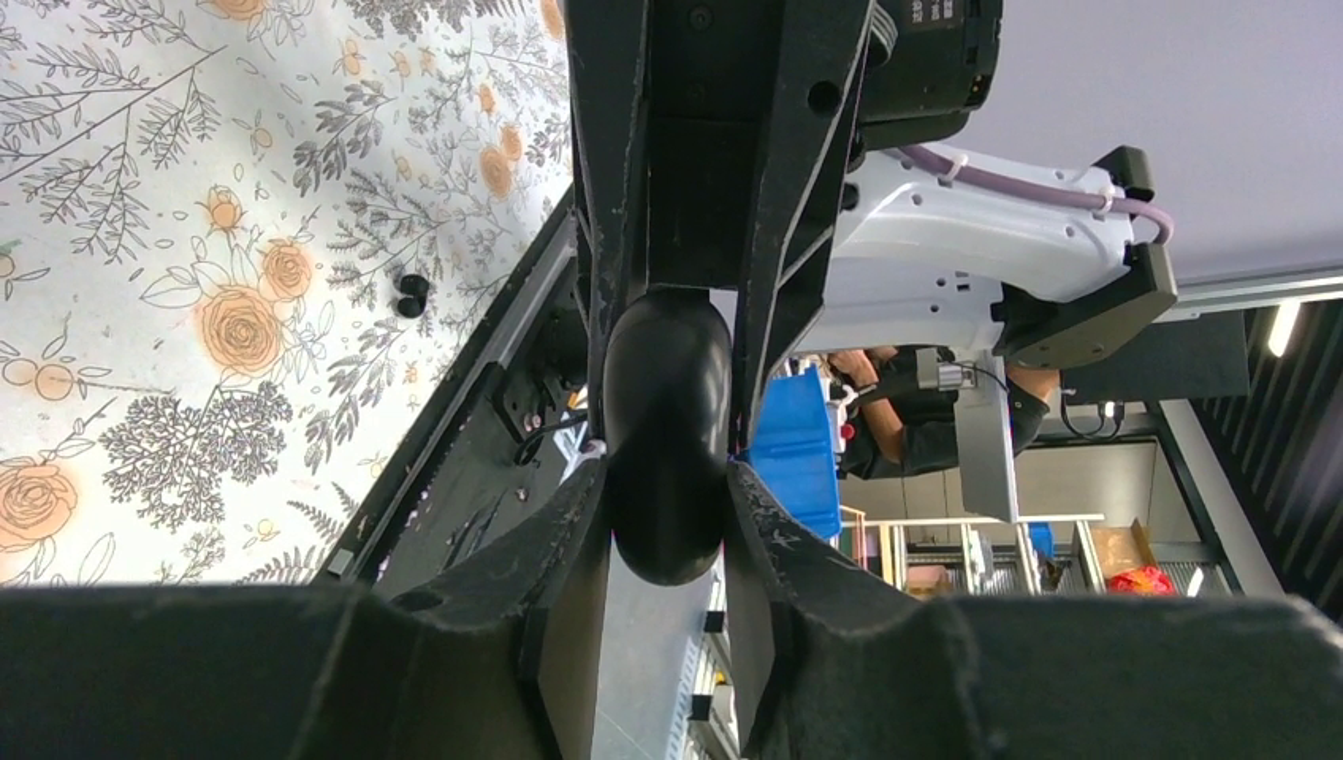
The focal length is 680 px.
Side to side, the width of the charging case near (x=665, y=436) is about 0.021 m.
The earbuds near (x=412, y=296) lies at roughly 0.413 m from the camera.
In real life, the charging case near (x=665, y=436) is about 0.058 m long.
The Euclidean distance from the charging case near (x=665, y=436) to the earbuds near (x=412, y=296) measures 0.340 m.
